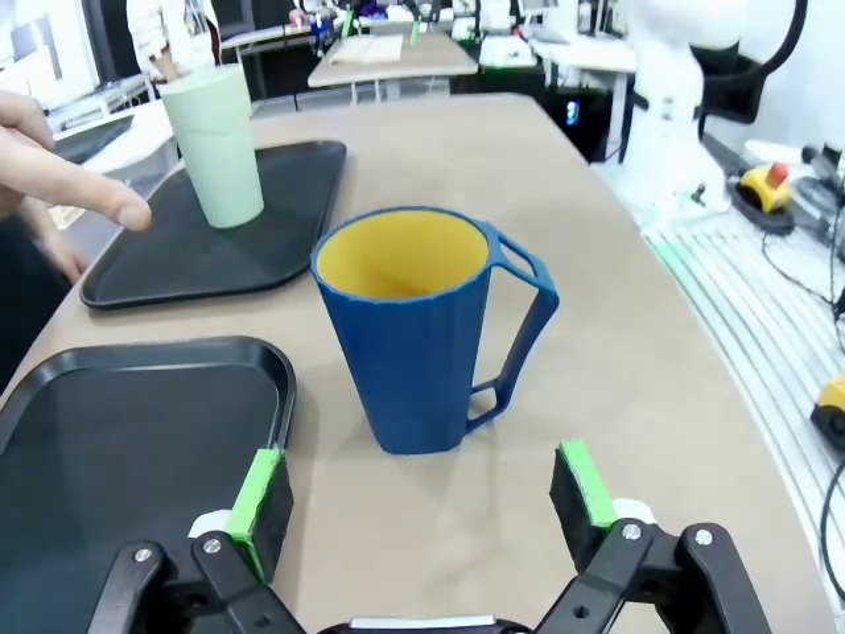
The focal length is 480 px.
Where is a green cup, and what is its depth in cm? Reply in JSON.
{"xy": [206, 105], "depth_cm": 38.1}
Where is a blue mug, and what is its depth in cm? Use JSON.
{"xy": [400, 271], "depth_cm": 24.8}
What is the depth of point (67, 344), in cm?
34.8
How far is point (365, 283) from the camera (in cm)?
24.2
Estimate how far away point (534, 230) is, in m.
0.431
